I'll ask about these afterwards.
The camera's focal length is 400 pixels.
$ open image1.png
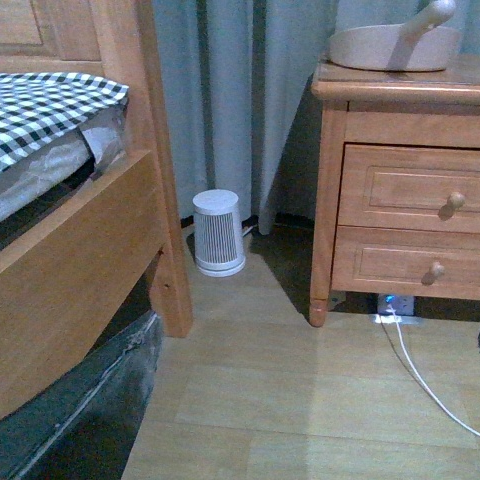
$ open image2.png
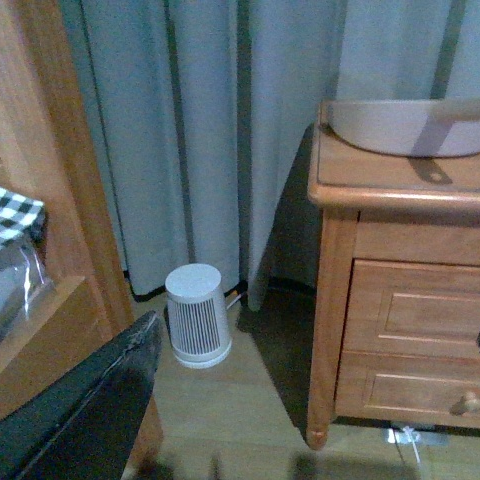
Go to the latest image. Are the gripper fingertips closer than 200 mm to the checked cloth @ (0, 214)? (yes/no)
no
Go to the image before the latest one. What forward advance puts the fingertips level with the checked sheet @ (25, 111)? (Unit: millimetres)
341 mm
